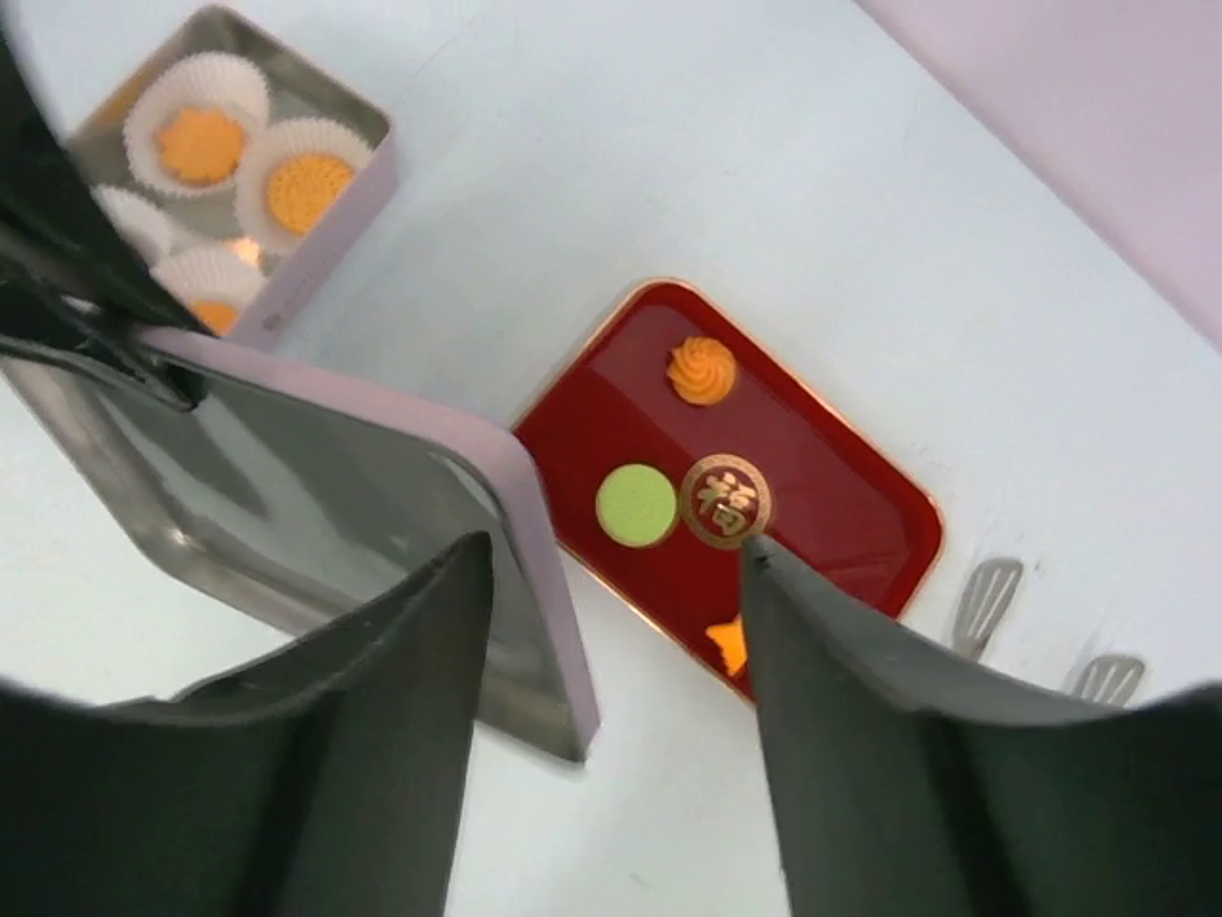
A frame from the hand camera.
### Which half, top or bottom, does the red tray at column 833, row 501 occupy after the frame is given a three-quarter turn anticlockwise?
bottom

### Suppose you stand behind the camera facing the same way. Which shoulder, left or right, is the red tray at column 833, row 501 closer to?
right

